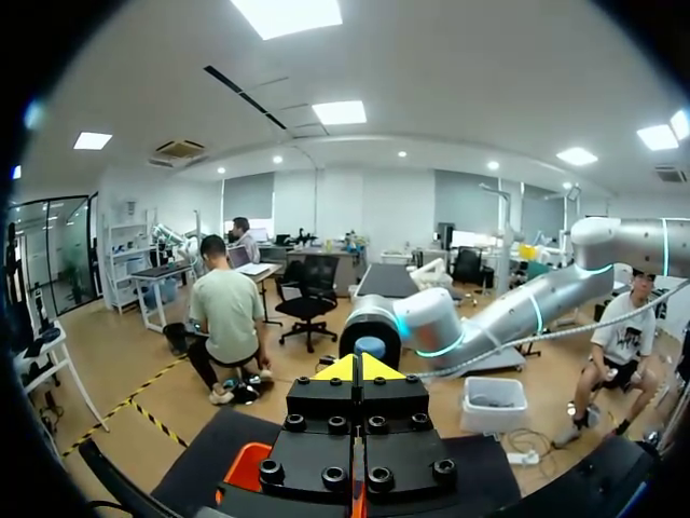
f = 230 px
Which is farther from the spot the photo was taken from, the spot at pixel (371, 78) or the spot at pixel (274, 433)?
spot at pixel (371, 78)
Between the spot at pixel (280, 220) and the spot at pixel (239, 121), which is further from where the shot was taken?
spot at pixel (280, 220)
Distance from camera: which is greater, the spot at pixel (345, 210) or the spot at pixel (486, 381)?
spot at pixel (345, 210)
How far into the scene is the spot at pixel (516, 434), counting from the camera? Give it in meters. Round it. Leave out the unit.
0.9
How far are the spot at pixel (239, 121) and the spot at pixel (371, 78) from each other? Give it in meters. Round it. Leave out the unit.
1.8
